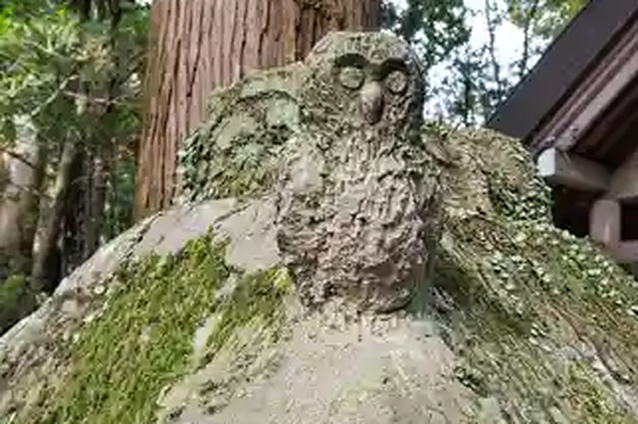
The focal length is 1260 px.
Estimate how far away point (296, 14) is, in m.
1.929
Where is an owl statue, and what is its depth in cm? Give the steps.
Pixel: (359, 177)
Edges: (357, 306), (361, 34)
Size in pixels = sqrt((361 - 357)^2 + (306 - 34)^2) = 272 px
Physical size: about 26.3 cm
Distance from the camera = focal length * physical size / size in pixels = 1260 * 26.3 / 272 = 121.8 cm
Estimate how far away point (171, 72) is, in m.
1.950
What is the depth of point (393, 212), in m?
1.205
